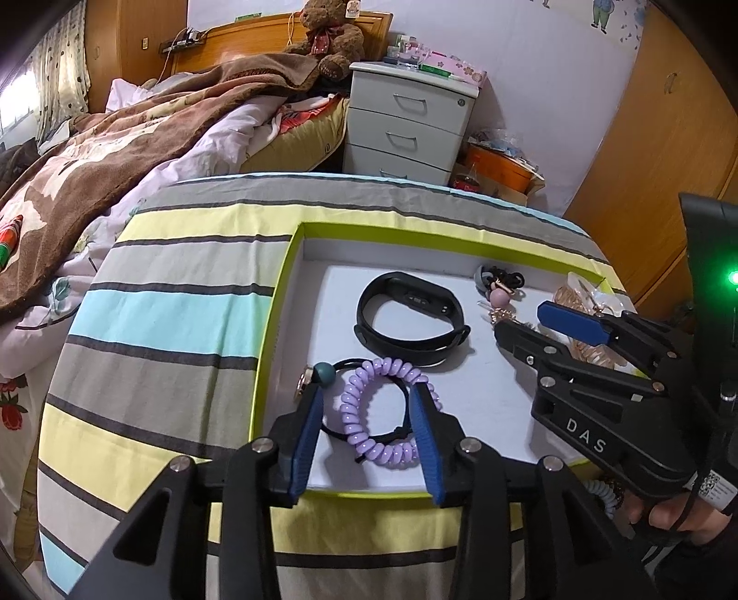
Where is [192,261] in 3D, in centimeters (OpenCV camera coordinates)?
(-12.9, -4.2, 18.2)

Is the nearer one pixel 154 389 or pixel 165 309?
pixel 154 389

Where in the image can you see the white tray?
(295, 296)

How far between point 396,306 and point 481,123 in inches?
49.59

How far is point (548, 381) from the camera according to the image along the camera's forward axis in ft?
0.32

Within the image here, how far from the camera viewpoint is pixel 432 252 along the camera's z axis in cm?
18.9

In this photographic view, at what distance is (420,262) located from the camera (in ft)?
0.64

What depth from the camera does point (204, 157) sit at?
1.285 feet

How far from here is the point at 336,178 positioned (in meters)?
0.27

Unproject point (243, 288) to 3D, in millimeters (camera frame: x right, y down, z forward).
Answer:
(-80, -19, 174)

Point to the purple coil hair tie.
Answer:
(383, 411)

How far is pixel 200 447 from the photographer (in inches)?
4.54

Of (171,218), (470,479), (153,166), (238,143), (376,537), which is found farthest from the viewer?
(238,143)

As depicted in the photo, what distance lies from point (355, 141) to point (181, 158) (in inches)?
25.20

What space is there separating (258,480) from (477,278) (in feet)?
0.61

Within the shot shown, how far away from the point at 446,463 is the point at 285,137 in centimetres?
79.8

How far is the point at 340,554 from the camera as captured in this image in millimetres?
98

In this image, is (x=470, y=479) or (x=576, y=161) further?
(x=576, y=161)

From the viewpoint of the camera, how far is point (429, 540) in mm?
105
